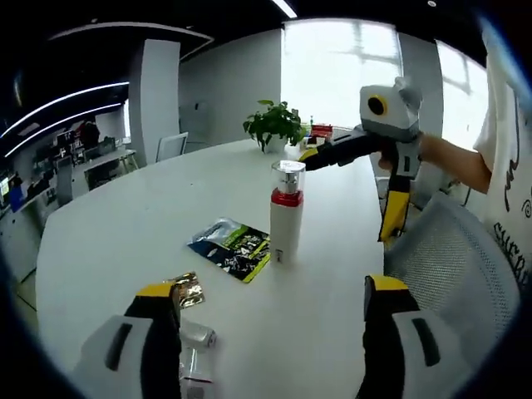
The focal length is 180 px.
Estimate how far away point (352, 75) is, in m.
1.732
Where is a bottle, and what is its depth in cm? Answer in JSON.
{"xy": [287, 172], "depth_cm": 20.4}
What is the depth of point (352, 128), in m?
2.070
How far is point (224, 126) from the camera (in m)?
2.877
